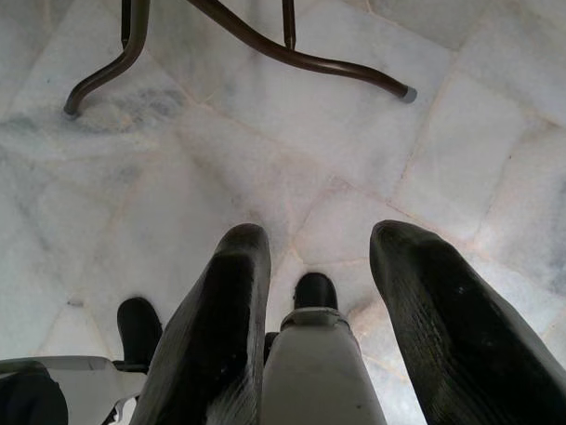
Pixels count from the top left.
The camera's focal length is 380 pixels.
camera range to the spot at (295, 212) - 66.6 centimetres
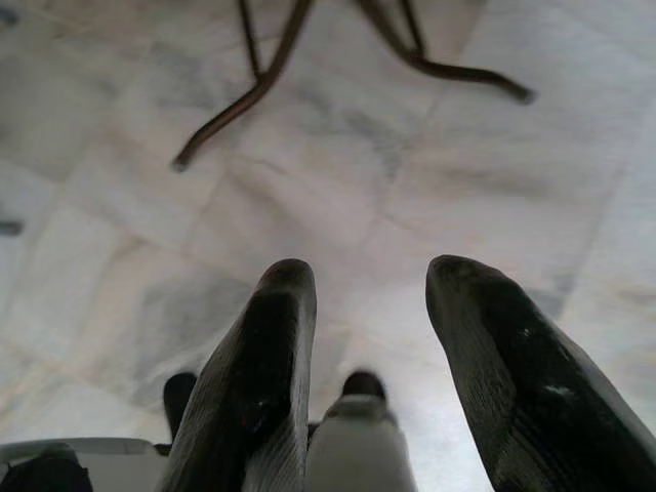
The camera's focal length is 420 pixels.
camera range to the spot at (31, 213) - 82.6 centimetres
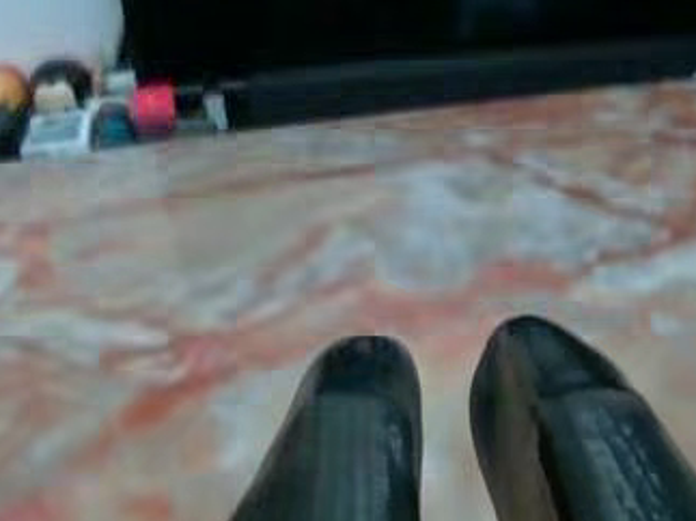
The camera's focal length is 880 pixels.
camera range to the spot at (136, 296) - 55.8 centimetres
